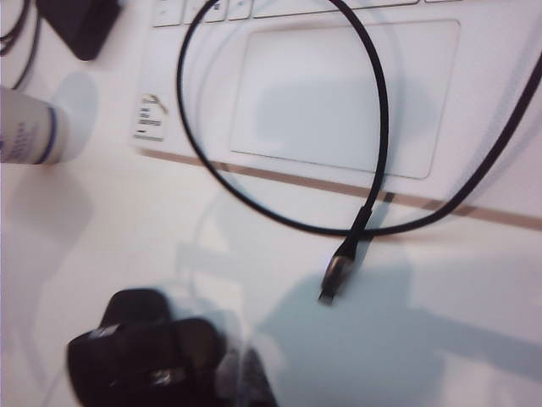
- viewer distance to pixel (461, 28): 16.1 cm.
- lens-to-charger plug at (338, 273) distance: 17.9 cm.
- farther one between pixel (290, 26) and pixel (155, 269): Pixel (155, 269).
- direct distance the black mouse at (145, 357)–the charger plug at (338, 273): 11.6 cm.
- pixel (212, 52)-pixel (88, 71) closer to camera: Pixel (212, 52).
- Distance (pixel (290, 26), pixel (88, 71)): 19.9 cm.
